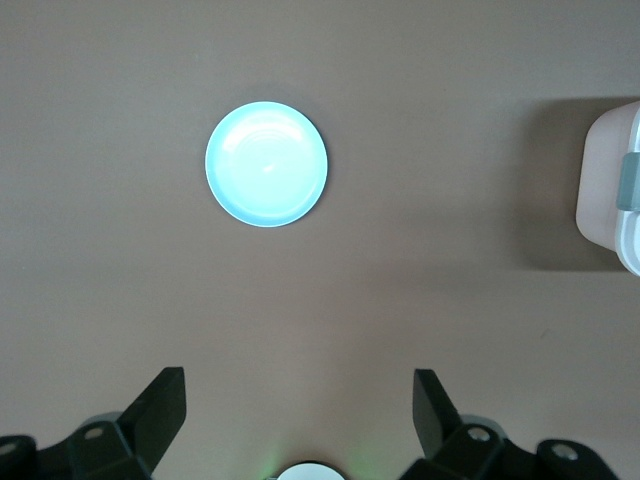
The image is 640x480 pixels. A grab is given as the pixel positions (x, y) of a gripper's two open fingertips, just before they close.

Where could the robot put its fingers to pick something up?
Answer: [[261, 96], [264, 126]]

